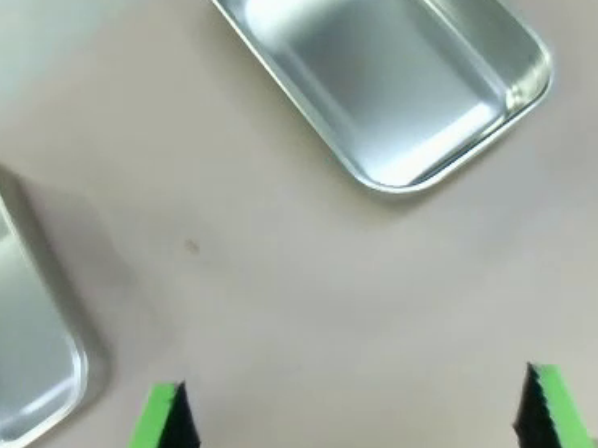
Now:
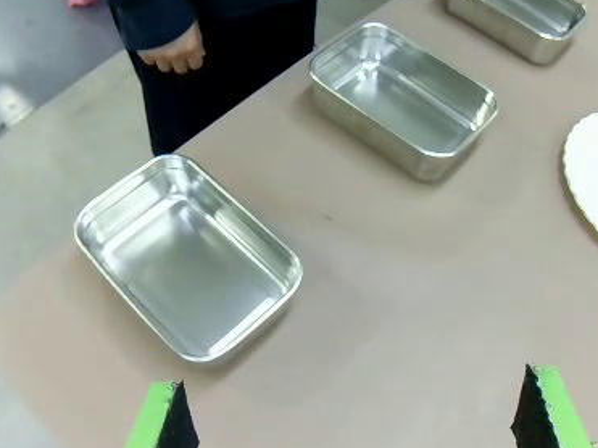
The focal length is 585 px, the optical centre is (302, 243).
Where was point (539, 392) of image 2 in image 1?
on the gripper
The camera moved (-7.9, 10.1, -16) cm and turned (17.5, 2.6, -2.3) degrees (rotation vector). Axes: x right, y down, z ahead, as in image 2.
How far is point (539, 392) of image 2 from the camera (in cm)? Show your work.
Same point in image 1: it moves with the camera, so can't triangulate
Depth by eye ≈ 12.2 cm
